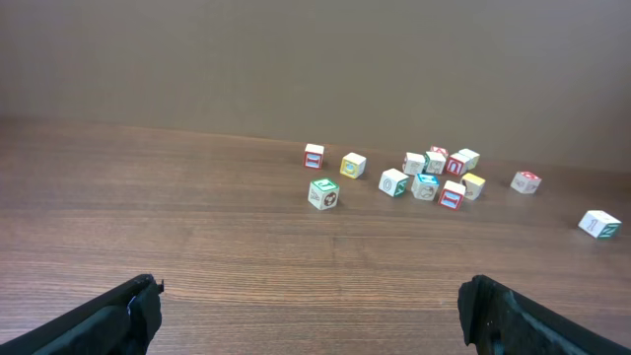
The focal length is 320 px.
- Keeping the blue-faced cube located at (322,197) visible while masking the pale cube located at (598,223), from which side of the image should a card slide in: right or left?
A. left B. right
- B.
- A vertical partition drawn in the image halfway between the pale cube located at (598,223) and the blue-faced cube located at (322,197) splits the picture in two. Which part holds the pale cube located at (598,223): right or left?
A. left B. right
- B.
